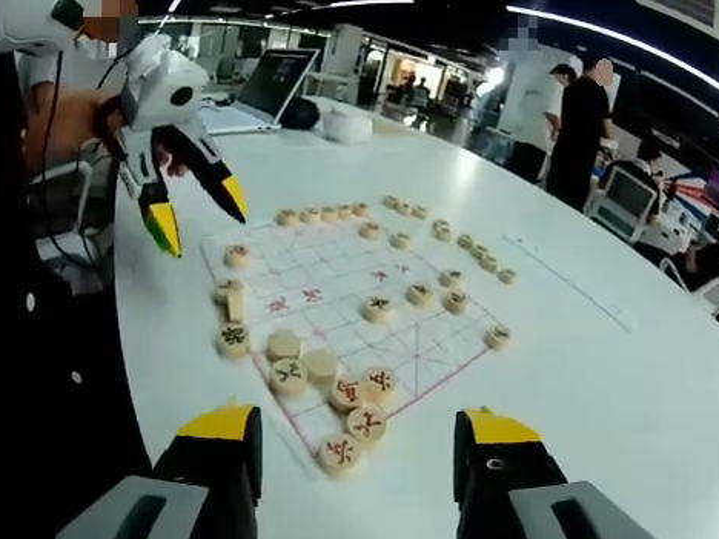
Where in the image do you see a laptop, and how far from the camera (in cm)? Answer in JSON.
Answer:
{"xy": [275, 82], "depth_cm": 81.4}

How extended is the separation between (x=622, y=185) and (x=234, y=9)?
250.87 inches

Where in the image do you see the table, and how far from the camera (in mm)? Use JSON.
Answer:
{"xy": [549, 304], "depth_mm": 383}

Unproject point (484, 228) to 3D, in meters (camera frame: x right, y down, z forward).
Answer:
(0.224, -0.073, 0.546)

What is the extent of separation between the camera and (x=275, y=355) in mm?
230

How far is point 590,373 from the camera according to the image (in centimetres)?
28.3

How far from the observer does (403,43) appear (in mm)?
4624

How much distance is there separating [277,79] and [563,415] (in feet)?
3.283

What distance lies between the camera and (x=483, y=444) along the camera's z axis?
8.2 centimetres

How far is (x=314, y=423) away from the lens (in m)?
0.200

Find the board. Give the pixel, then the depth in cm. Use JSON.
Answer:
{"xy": [364, 292], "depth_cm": 33.0}

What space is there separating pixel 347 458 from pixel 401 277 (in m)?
0.226

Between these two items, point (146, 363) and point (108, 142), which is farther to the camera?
point (108, 142)

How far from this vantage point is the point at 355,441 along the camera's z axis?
0.184 meters

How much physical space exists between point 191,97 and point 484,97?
500.6cm

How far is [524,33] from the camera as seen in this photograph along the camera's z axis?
135.14 inches

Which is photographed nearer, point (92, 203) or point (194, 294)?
point (194, 294)

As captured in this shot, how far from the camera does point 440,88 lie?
16.034 feet

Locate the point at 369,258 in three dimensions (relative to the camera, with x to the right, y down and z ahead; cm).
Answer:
(1.2, -1.3, 38.2)

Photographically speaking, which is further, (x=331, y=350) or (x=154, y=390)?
(x=331, y=350)
